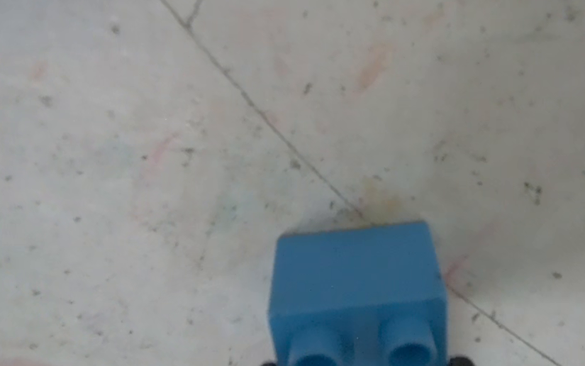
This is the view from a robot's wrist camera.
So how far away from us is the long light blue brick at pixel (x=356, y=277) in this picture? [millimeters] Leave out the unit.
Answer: 90
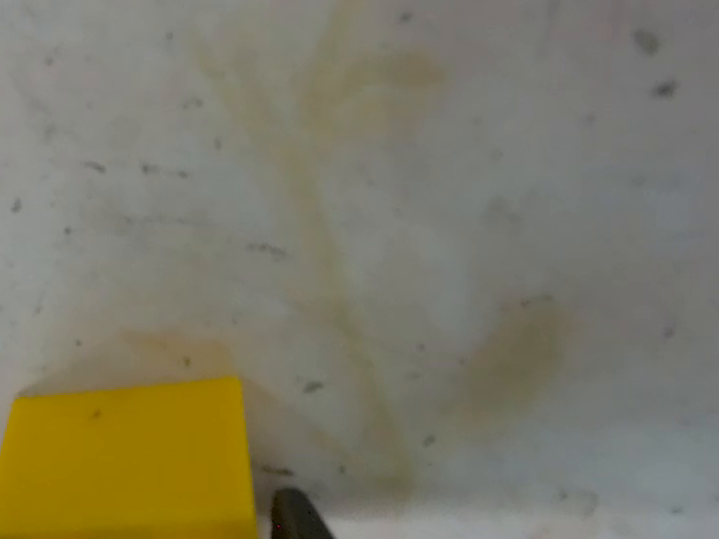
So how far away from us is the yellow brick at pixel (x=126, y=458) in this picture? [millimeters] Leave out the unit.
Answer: 80
